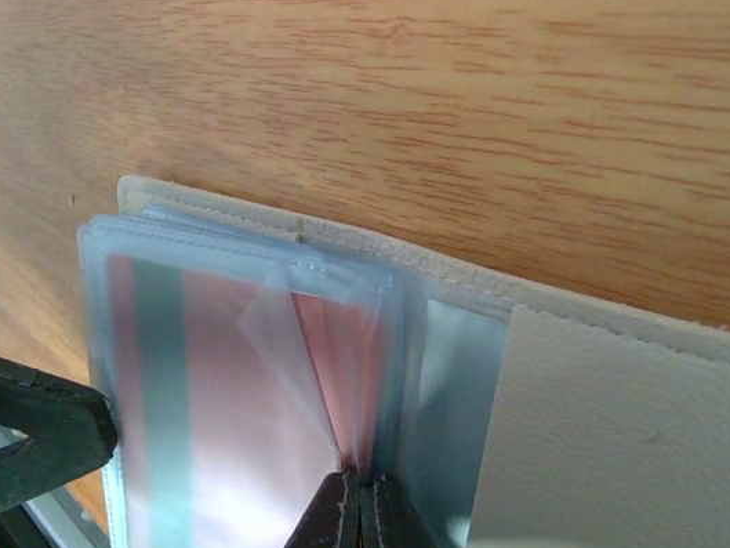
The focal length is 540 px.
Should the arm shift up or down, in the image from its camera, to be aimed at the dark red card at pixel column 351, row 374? Up.
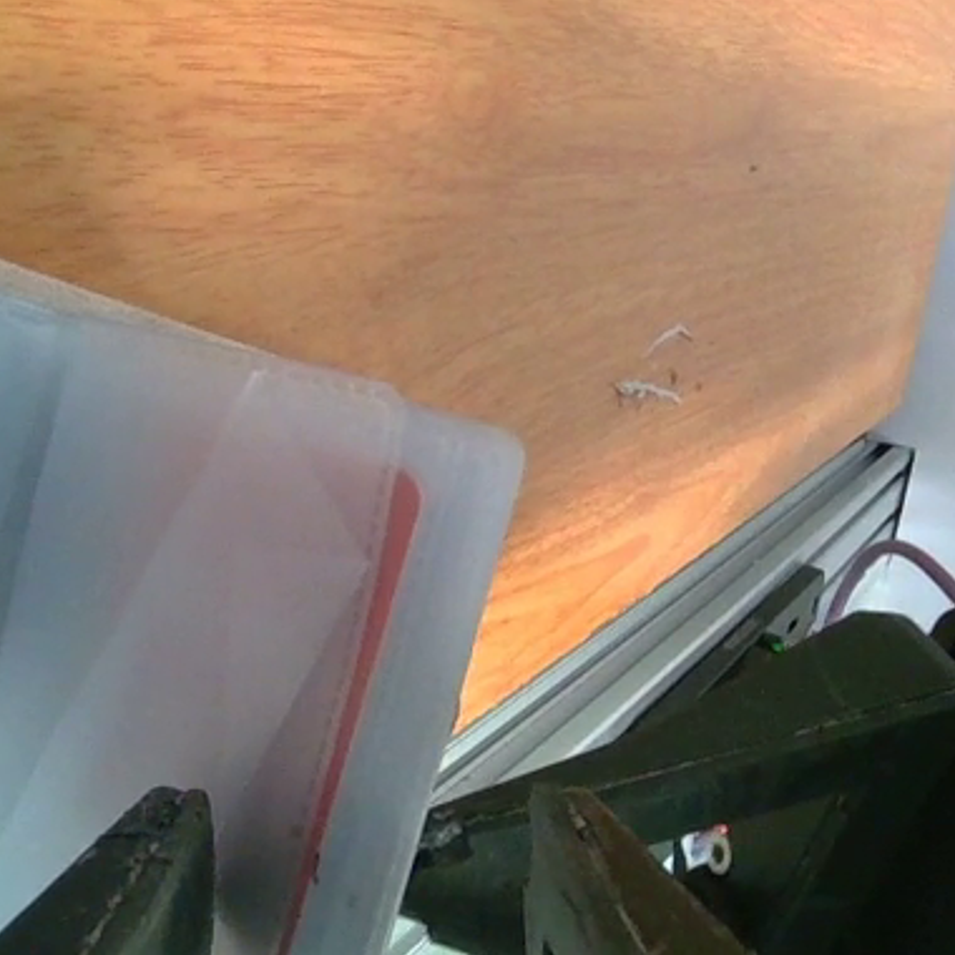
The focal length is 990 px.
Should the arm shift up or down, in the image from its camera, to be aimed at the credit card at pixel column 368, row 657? Up.
